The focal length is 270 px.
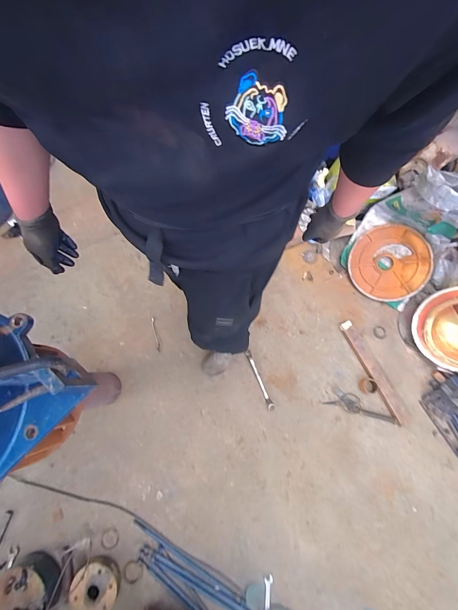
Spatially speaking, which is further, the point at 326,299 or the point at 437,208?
the point at 326,299

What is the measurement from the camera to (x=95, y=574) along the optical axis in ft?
3.450

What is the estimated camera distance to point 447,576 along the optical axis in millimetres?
1155

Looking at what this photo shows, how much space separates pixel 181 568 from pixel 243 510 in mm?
332

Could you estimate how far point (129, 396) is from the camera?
1.314 m

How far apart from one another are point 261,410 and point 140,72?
1.328m

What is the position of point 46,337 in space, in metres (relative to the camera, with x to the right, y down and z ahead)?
(-0.926, 0.165, 1.352)

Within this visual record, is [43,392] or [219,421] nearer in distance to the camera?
[43,392]

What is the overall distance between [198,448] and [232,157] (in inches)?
52.14

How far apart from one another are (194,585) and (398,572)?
0.874 meters

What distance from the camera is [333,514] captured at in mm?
1197

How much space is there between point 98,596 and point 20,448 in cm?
104.2

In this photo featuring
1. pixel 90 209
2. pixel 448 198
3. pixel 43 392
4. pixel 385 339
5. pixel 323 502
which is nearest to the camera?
pixel 43 392

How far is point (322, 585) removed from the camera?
44.50 inches

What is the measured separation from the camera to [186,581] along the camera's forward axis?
110.7 centimetres

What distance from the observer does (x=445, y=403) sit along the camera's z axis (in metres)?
1.280

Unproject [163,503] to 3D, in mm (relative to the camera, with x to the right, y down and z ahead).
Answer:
(-291, 892, 1189)

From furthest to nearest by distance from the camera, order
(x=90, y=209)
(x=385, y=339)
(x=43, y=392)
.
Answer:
(x=90, y=209) > (x=385, y=339) > (x=43, y=392)

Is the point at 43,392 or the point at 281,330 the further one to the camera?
the point at 281,330

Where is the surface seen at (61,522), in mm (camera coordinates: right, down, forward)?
(-727, 947, 1153)

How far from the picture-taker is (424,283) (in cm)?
137.4

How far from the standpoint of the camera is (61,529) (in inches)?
44.90

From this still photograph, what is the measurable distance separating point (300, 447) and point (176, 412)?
0.620m
